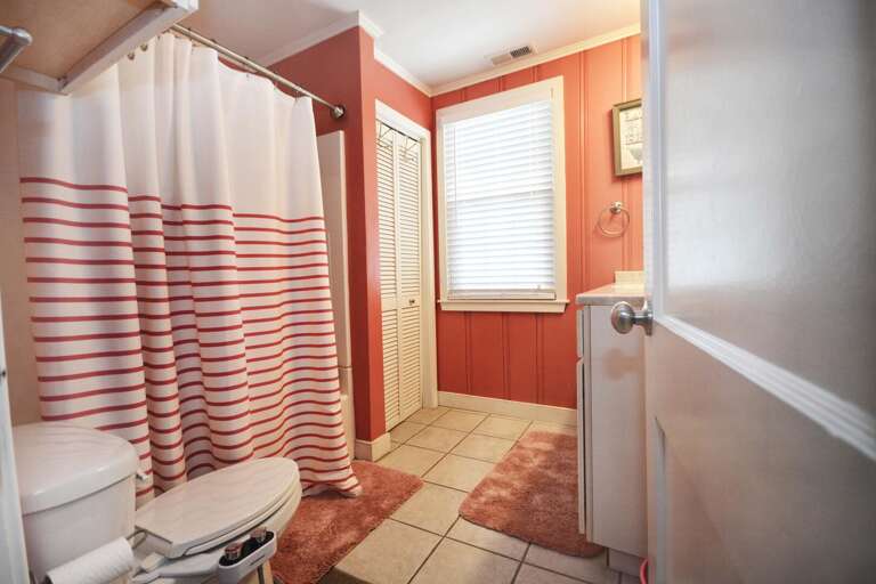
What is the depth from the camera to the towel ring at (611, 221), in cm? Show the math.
Edge pixels: (613, 201), (613, 238)
True span across the line of sight ≈ 22.6 cm
Span in the image = 238 - 201 = 37 px
Focal length ≈ 360 px
Distance = focal length * true span / span in the image = 360 * 22.6 / 37 = 219.9 cm
